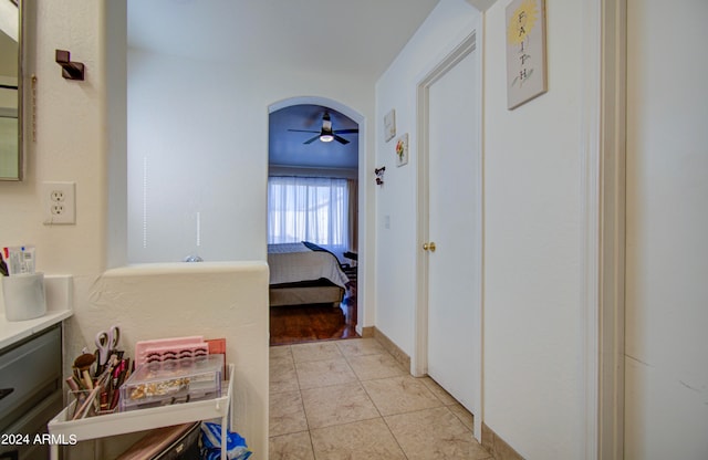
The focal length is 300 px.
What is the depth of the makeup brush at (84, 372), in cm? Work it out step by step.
Edge pixels: (87, 352), (85, 389)
True size across the view ≈ 9.0 cm
Apparent size = √((87 − 85)² + (389 − 352)²) = 37 px
Distance from the camera = focal length × true size / apparent size = 300 × 9.0 / 37 = 73.0 cm
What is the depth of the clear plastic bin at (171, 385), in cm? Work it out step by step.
Edge pixels: (120, 389), (224, 374)
True size across the view ≈ 27.5 cm
Apparent size = √((224 − 120)² + (389 − 374)²) = 105 px
Distance from the camera = focal length × true size / apparent size = 300 × 27.5 / 105 = 78.6 cm
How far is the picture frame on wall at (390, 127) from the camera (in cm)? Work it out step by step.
Edge pixels: (389, 111), (390, 140)
True size across the view ≈ 24.2 cm
Apparent size = √((390 − 389)² + (140 − 111)²) = 29 px
Distance from the camera = focal length × true size / apparent size = 300 × 24.2 / 29 = 250.3 cm
